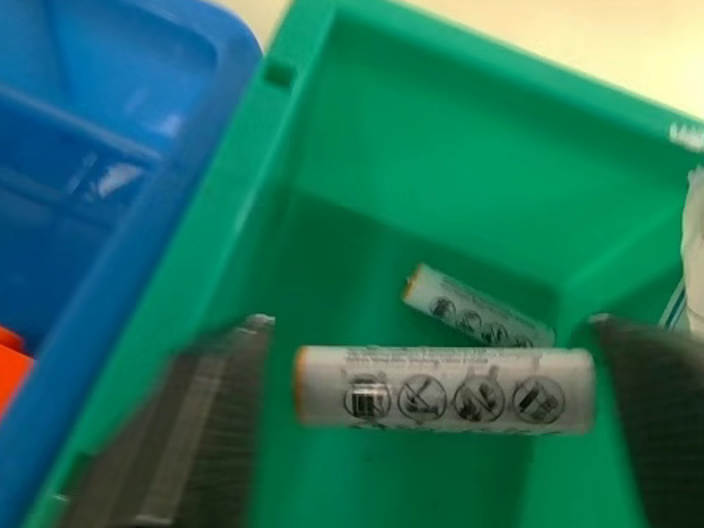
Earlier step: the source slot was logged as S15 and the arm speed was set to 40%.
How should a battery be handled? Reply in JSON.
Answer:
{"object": "battery", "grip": "gentle, across the cylindrical body", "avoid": ["crushing", "puncturing", "shorting the terminals"]}
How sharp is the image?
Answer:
The image is fairly soft, with the gripper fingers at the edges especially blurred.
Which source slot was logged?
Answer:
The source slot was logged as S15.
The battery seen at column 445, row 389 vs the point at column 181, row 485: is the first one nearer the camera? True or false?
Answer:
False.
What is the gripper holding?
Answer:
The gripper is holding a white cylindrical battery by its two ends.
